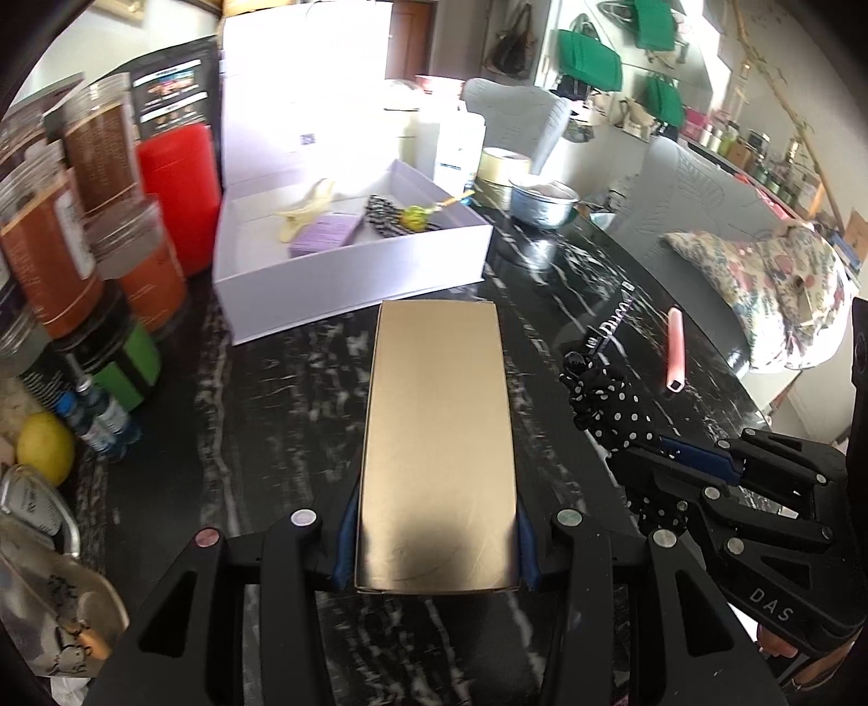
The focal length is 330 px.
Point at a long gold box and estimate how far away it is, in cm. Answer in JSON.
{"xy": [438, 434], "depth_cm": 9.6}
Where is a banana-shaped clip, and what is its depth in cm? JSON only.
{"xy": [304, 209], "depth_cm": 32.2}
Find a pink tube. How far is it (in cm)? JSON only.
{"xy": [674, 347], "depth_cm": 26.6}
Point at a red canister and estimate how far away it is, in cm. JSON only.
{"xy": [179, 190], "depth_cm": 20.1}
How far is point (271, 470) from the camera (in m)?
0.168
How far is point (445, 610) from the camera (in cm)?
13.3
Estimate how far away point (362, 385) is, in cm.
21.4
